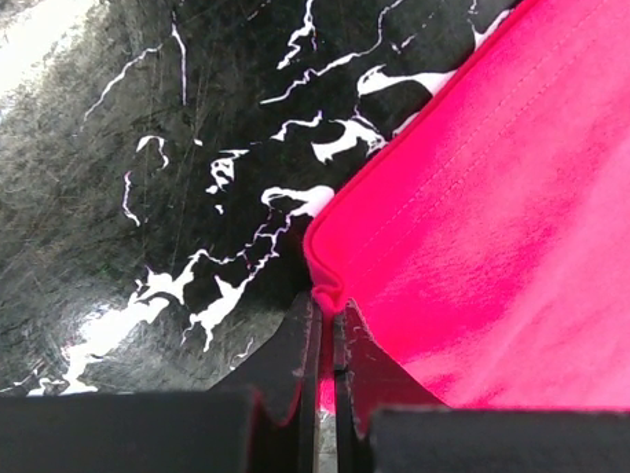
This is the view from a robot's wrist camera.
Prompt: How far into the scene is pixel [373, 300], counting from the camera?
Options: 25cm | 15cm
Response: 15cm

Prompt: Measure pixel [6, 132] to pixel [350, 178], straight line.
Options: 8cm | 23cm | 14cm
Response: 8cm

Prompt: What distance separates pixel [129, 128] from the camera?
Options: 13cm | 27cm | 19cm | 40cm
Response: 13cm

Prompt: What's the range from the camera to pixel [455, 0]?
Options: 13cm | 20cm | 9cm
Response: 13cm

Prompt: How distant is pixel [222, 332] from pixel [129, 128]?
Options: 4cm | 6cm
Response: 6cm

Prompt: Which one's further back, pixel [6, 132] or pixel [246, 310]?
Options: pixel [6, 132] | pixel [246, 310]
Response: pixel [246, 310]

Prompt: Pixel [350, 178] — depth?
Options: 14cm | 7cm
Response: 14cm

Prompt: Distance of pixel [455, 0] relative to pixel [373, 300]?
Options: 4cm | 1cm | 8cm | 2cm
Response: 8cm

